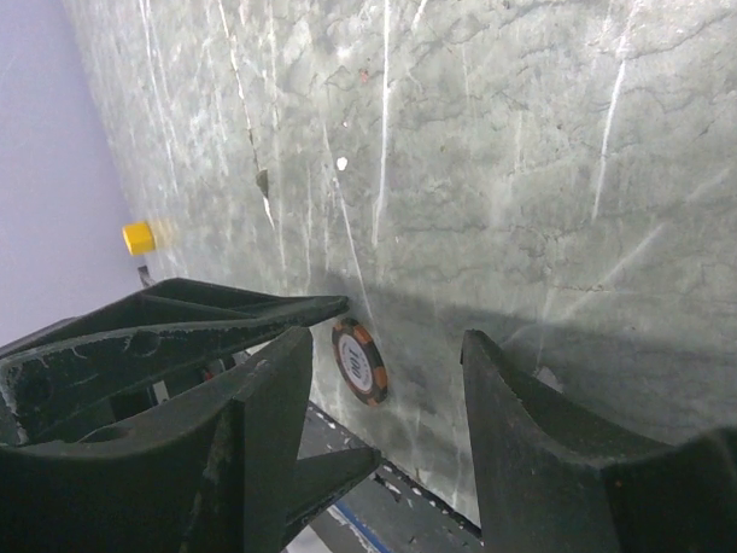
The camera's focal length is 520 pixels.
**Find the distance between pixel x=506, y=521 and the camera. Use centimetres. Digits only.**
8.0

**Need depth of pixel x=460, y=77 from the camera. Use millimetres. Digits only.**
129

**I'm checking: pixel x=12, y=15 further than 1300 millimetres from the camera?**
No.

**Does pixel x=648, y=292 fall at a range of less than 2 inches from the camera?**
No.

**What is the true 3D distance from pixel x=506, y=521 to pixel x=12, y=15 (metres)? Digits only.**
0.792

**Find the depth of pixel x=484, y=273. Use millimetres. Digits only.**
144

